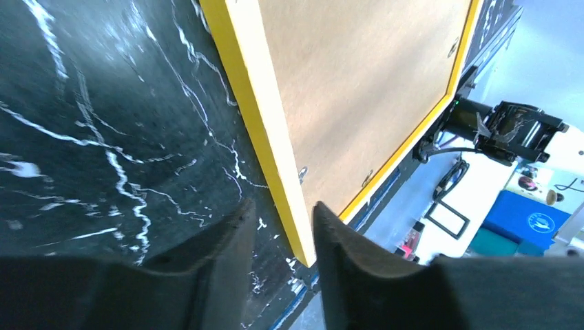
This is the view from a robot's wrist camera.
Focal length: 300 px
**Question:** Okay, point 558,50 versus point 540,232: which one's closer to the camera?
**Answer:** point 558,50

**Question:** From where this photo was taken, how far away is point 508,180, in cm?
**Answer:** 239.6

**Question:** Is point 14,248 farther from the camera than point 517,220?
**Answer:** No

**Question:** How far is point 170,41 from where the picture was taken, in cm?
**Answer:** 12.5

**Question:** Camera-to-point 395,23 range, in cm?
**Answer:** 23.4

**Question:** What is the Euclidean distance between point 14,248 and point 395,23, in cm?
**Answer:** 27.1

